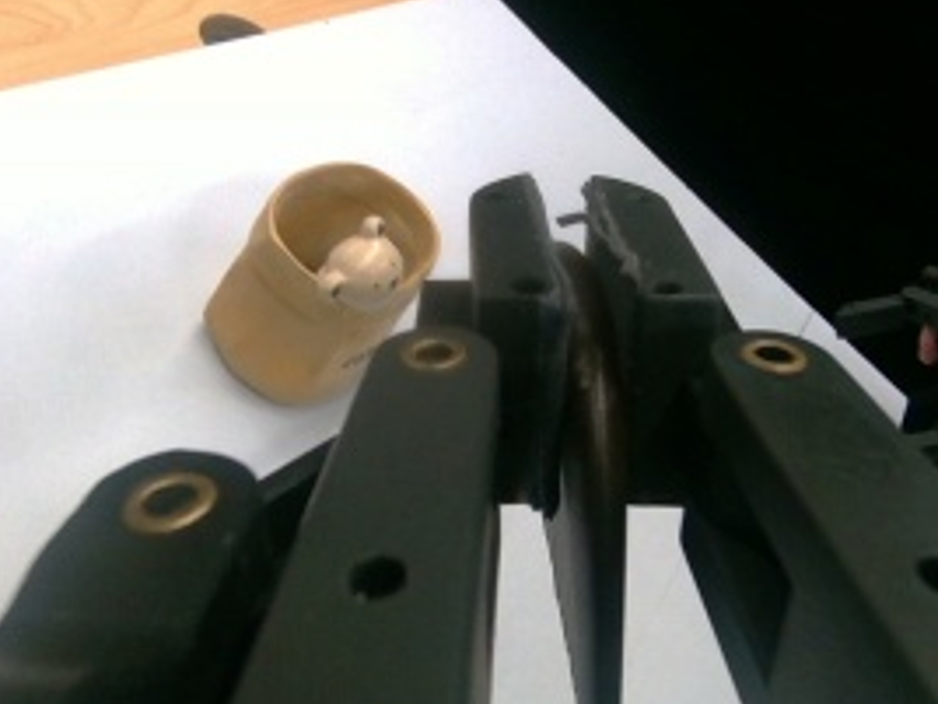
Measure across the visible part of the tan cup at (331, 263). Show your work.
Actual size ≈ 10.5 cm
Endpoints: (252, 383), (388, 179)
Apparent size = √((388 - 252)² + (383 - 179)²) = 245 px
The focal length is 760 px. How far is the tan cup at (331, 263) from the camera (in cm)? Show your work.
Depth = focal length × actual size / apparent size = 760 × 10.5 / 245 = 32.6 cm
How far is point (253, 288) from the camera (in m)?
0.297
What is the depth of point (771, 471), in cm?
6.7
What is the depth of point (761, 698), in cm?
7.2
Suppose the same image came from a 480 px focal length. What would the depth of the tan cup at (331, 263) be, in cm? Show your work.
Depth = focal length × actual size / apparent size = 480 × 10.5 / 245 = 20.6 cm
